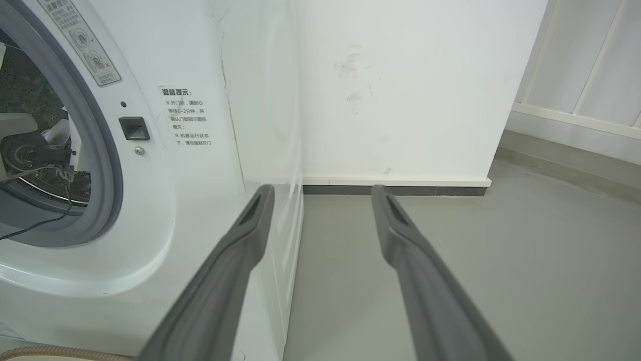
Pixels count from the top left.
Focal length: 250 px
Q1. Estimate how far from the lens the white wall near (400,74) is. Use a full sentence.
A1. The depth of the white wall near (400,74) is 74.9 cm.

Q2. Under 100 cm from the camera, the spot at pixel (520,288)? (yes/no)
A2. Yes.

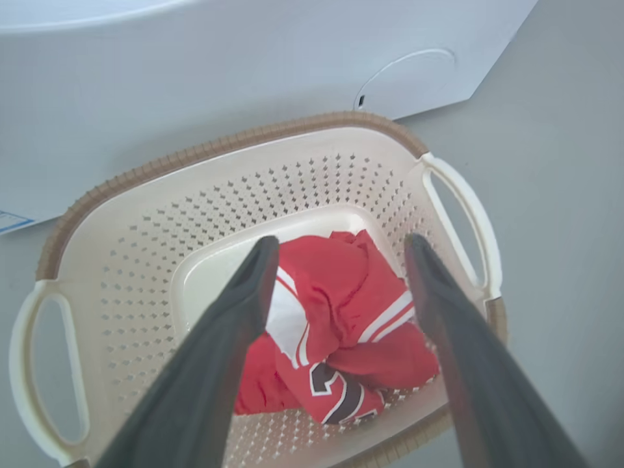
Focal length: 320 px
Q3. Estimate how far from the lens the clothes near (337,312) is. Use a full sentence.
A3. The depth of the clothes near (337,312) is 24.0 cm.

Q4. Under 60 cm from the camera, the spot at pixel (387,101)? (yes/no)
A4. Yes.

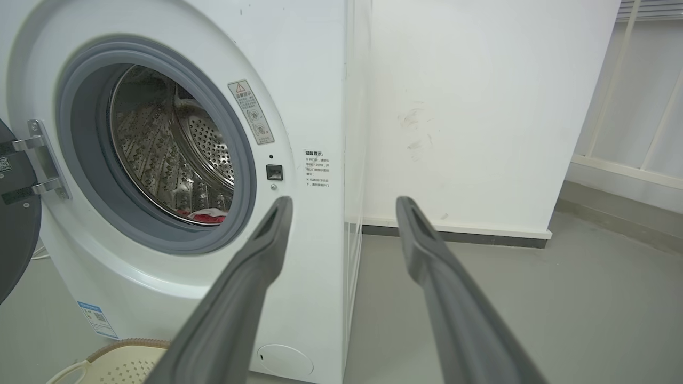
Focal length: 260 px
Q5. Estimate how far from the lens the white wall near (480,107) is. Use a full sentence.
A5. The depth of the white wall near (480,107) is 83.3 cm.

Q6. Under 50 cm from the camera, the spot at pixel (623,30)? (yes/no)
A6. No.

